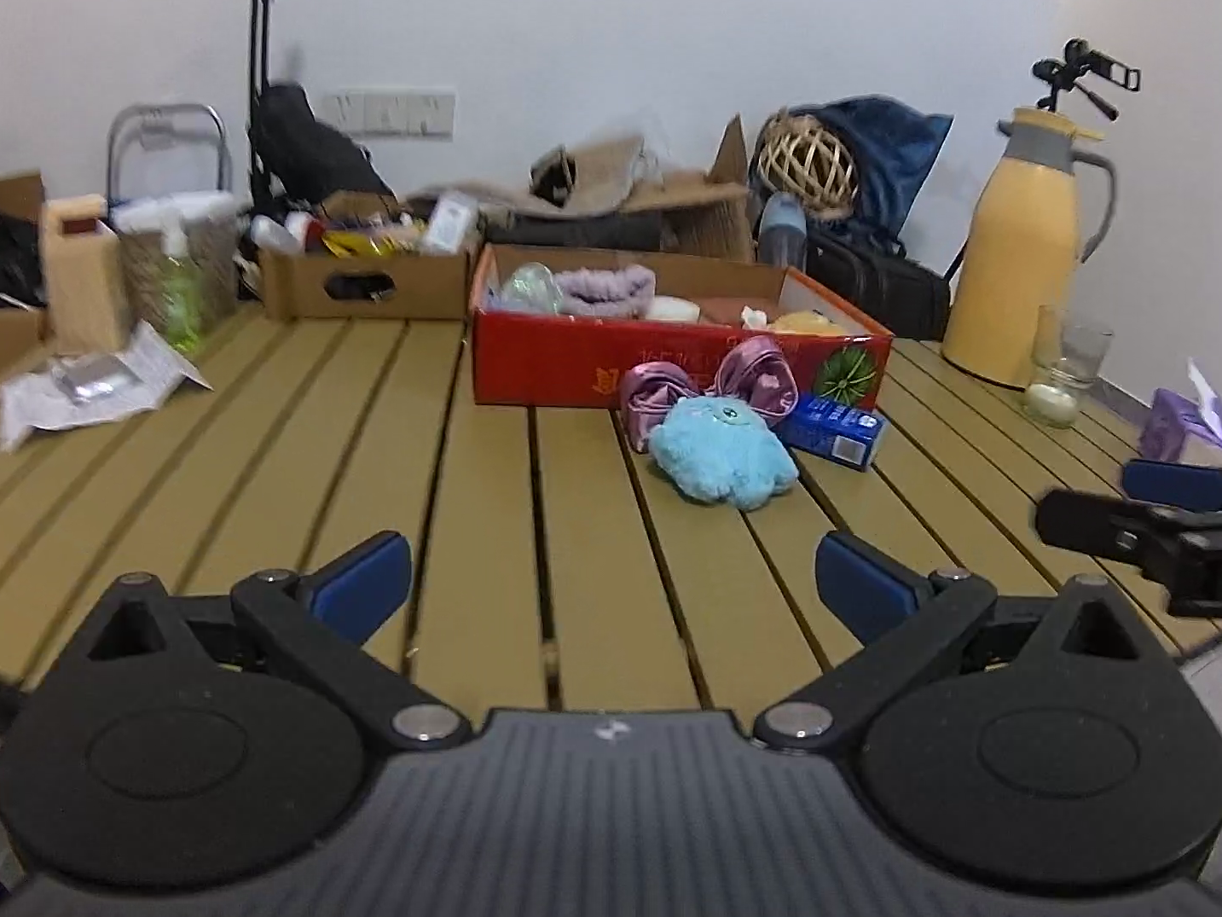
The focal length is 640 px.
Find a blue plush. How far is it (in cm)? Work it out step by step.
Pixel: (715, 448)
Opposite edges: (676, 403), (764, 503)
Size in pixels = √((764 − 676)² + (503 − 403)²) = 133 px
Real size ≈ 8.1 cm
Distance from the camera = focal length × real size / size in pixels = 640 × 8.1 / 133 = 39.0 cm
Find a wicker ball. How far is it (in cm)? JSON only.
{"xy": [800, 159], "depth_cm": 103.9}
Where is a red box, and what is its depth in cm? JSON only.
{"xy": [525, 359], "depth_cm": 43.6}
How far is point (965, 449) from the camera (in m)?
0.453
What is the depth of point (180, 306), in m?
0.467
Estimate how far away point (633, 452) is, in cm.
40.9
